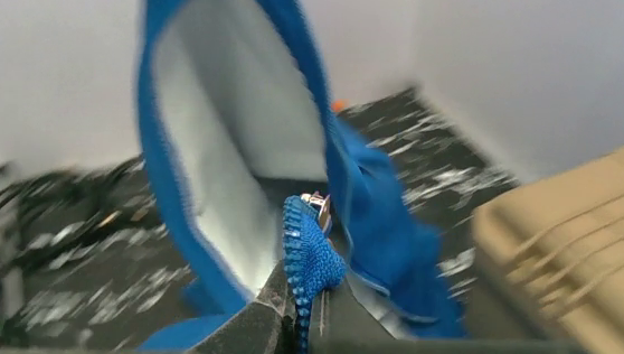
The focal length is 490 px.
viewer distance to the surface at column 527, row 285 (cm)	38
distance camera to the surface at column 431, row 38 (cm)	91
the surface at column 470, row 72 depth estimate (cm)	84
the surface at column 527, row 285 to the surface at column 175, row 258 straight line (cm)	44
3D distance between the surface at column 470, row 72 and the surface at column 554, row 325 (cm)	56
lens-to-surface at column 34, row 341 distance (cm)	55
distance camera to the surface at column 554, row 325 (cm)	36
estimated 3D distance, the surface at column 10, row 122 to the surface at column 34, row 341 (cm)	35
